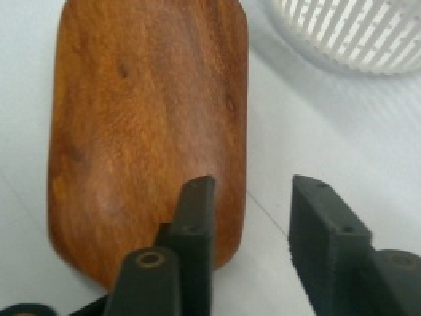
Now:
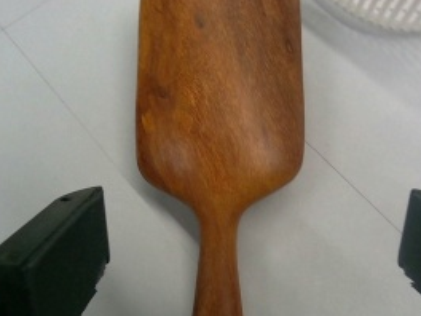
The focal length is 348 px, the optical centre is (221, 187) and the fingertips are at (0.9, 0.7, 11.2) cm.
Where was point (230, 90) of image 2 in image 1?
[155, 157]
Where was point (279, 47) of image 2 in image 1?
[218, 103]
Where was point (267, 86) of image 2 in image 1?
[200, 153]
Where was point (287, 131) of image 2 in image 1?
[223, 208]
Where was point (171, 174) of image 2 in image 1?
[83, 255]
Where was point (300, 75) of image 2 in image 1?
[243, 137]
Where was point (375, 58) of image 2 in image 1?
[339, 102]
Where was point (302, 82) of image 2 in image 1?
[245, 143]
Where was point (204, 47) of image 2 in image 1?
[128, 101]
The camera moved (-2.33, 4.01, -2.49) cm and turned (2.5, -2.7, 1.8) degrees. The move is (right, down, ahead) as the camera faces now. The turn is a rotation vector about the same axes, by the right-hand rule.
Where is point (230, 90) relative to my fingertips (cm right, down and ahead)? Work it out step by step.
Match in image 1: (155, 157)
Lens distortion: small
Without the rotation = (155, 157) rotated by (-2.5, 2.7, -1.8) degrees = (171, 174)
Parallax in y = 174 - 90 = 84 px
Pixels from centre = 174 - 187 = -13 px
Depth = (focal length × move down - pixels from centre × move ahead) / parallax = (348 × 4.01 - (-13) × (-2.49)) / 84 = (1395.48 - 32.37) / 84 = 1363.11 / 84 = 16.2 cm
Right of the camera = (x - centre x) × depth / focal length = (230 - 221) × 16.2 / 348 = 0.4 cm
Down from the camera = (y - centre y) × depth / focal length = (90 - 187) × 16.2 / 348 = -4.5 cm
Offset = (right, down, depth) - fingertips = (0.4, -4.5, 16.2) - (0.9, 0.7, 11.2) = (-0.5, -5.2, 5.0) cm
Would closing now pinch that exact spot? no
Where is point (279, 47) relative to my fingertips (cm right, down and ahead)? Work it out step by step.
Match in image 1: (218, 103)
Lens distortion: small
Without the rotation = (218, 103) rotated by (-2.5, 2.7, -1.8) degrees = (232, 119)
Parallax in y = 119 - 47 = 72 px
Pixels from centre = 119 - 187 = -68 px
Depth = (focal length × move down - pixels from centre × move ahead) / parallax = (348 × 4.01 - (-68) × (-2.49)) / 72 = (1395.48 - 169.32) / 72 = 1226.16 / 72 = 17.0 cm
Right of the camera = (x - centre x) × depth / focal length = (279 - 221) × 17.0 / 348 = 2.8 cm
Down from the camera = (y - centre y) × depth / focal length = (47 - 187) × 17.0 / 348 = -6.8 cm
Offset = (right, down, depth) - fingertips = (2.8, -6.8, 17.0) - (0.9, 0.7, 11.2) = (1.9, -7.5, 5.8) cm
Would closing now pinch that exact spot? no
